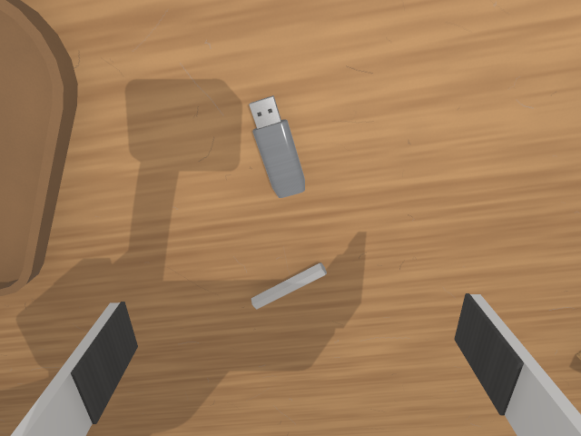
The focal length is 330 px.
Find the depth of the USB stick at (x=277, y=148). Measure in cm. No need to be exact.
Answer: Its depth is about 16 cm.
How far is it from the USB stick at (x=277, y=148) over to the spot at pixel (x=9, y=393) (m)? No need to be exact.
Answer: That's roughly 0.30 m.
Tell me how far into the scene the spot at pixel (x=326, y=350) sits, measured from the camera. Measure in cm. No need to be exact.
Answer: Maybe 23 cm.
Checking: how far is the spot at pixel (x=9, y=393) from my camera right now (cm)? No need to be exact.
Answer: Estimated at 26 cm.
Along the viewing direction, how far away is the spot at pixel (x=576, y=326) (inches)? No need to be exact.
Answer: 8 in from the camera.
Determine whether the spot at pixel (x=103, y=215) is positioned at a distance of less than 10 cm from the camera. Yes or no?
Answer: no
